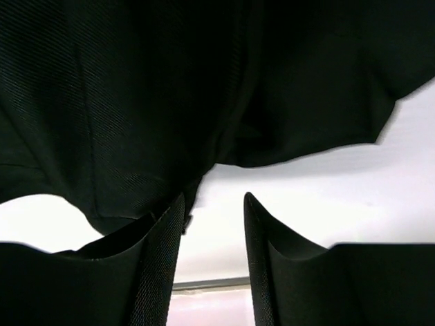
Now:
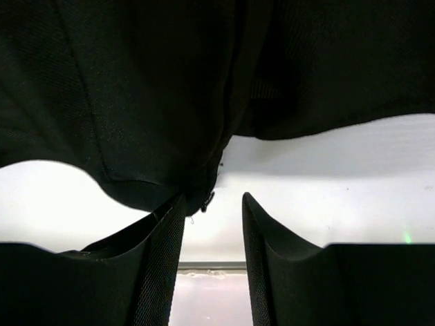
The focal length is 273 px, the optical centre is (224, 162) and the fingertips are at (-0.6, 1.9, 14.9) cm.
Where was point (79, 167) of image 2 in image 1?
[71, 204]
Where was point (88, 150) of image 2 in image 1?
[83, 187]
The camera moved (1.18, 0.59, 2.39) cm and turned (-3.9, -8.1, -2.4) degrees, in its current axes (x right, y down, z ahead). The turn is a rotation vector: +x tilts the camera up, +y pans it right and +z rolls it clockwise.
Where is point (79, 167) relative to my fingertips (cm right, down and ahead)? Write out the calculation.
In image 1: (71, 204)
Lens distortion: small
Corrected for the turn = (71, 204) rotated by (3.9, 8.1, 2.4) degrees = (118, 178)
Shift in x = 118 - 79 = 39 px
Pixels from centre = 118 - 224 = -106 px
Depth = (focal length * move right - pixels from centre * move ahead) / shift = (273 * 1.18 - (-106) * 2.39) / 39 = (322.14 - (-253.34)) / 39 = 575.48 / 39 = 14.8 cm
Right of the camera = (x - centre x) * depth / focal length = (79 - 224) * 14.8 / 273 = -7.9 cm
Down from the camera = (y - centre y) * depth / focal length = (167 - 162) * 14.8 / 273 = 0.3 cm
From the fingertips = (right, down, depth) - fingertips = (-7.9, 0.3, 14.8) - (-0.6, 1.9, 14.9) = (-7.3, -1.6, -0.1) cm
Is that point where the fingertips would close? no
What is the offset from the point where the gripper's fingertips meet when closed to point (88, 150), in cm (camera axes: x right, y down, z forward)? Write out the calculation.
In image 1: (83, 187)
Lens distortion: small
Corrected for the turn = (83, 187) rotated by (3.9, 8.1, 2.4) degrees = (129, 163)
Shift in x = 129 - 88 = 41 px
Pixels from centre = 129 - 224 = -95 px
Depth = (focal length * move right - pixels from centre * move ahead) / shift = (273 * 1.18 - (-95) * 2.39) / 41 = (322.14 - (-227.05)) / 41 = 549.19 / 41 = 13.4 cm
Right of the camera = (x - centre x) * depth / focal length = (88 - 224) * 13.4 / 273 = -6.7 cm
Down from the camera = (y - centre y) * depth / focal length = (150 - 162) * 13.4 / 273 = -0.6 cm
From the fingertips = (right, down, depth) - fingertips = (-6.7, -0.6, 13.4) - (-0.6, 1.9, 14.9) = (-6.1, -2.5, -1.5) cm
Is that point where the fingertips would close? no
